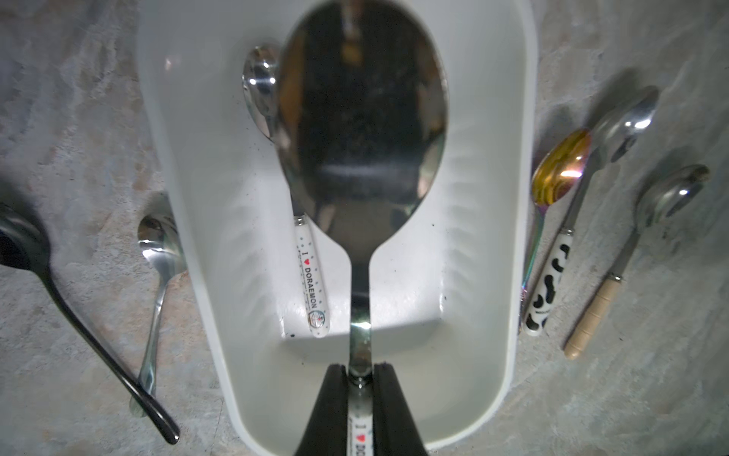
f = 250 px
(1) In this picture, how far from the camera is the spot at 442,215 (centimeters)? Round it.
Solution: 19
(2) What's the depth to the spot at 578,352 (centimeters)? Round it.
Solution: 23
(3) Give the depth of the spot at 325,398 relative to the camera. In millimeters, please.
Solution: 76
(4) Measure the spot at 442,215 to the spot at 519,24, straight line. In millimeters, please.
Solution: 108
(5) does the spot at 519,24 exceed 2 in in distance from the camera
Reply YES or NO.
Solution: YES
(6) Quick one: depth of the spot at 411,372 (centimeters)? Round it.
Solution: 20
